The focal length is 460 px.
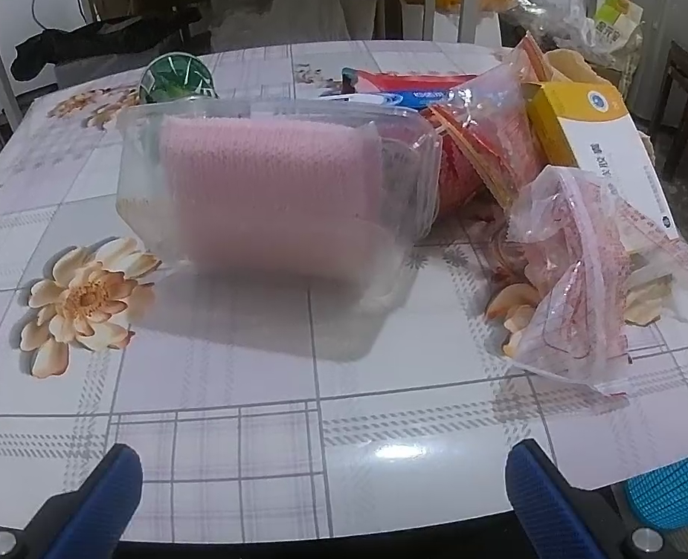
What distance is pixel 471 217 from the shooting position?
29.1 cm

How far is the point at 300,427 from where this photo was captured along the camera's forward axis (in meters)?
0.189

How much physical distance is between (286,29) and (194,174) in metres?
1.236

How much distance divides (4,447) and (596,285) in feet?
0.978

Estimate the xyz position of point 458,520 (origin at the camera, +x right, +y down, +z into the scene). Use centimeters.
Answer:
(4.7, 9.6, 16.1)

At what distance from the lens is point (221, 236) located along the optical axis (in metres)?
0.215

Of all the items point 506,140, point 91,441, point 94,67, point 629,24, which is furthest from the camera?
point 629,24

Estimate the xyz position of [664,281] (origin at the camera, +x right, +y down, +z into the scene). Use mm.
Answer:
(205, -4, 240)

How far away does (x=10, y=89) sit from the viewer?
859 millimetres

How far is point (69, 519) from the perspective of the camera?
6.6 centimetres

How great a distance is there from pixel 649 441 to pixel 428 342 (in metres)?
0.126

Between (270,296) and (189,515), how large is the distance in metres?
0.121

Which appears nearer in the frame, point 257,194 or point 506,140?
point 257,194

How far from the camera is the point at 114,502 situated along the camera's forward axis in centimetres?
8.5

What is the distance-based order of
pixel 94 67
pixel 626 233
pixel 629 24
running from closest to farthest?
pixel 626 233 → pixel 94 67 → pixel 629 24

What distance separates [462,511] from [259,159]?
16.7cm

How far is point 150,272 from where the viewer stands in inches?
10.16

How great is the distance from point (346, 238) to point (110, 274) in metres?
0.156

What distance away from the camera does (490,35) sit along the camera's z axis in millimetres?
1498

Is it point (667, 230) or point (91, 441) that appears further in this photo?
point (667, 230)

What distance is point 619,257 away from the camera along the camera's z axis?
196mm

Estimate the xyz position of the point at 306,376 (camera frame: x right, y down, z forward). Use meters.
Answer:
(-0.017, 0.044, 0.206)

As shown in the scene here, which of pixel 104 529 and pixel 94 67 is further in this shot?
pixel 94 67
